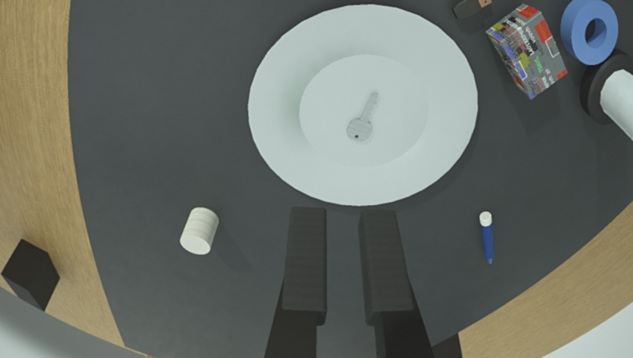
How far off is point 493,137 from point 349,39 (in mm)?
190

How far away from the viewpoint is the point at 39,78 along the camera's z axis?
35.88 inches

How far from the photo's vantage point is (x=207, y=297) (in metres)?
0.573

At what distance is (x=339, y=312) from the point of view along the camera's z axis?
58.5 cm

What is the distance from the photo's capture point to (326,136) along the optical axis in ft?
1.037

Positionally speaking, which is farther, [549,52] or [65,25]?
[65,25]

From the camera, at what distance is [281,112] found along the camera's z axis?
0.960ft

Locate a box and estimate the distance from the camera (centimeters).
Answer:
(528,50), 21.3 centimeters

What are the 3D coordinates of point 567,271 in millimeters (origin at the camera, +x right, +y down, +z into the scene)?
(1752, 648, 1686)

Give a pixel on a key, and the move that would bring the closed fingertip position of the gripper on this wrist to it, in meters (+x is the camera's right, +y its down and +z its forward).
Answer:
[362,122], offset (0.036, -0.066, 0.203)

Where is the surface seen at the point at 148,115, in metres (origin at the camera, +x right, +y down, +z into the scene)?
(-0.181, -0.069, 0.308)

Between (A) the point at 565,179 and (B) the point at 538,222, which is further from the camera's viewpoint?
(B) the point at 538,222

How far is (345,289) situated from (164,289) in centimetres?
36.2

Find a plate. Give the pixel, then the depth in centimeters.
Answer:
(337, 91), 28.3 centimeters

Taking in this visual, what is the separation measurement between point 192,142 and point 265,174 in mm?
89

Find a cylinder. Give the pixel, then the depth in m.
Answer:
(199, 230), 0.373 m

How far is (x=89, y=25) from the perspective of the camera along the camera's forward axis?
0.777 feet

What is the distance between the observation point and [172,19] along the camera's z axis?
0.241 metres

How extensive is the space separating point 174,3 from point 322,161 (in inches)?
8.44

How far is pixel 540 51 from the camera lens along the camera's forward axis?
0.694 feet

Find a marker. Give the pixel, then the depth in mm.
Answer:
(487, 236), 395 mm

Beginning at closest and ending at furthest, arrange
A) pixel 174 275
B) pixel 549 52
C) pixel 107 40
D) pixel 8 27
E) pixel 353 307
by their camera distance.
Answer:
pixel 549 52
pixel 107 40
pixel 174 275
pixel 353 307
pixel 8 27
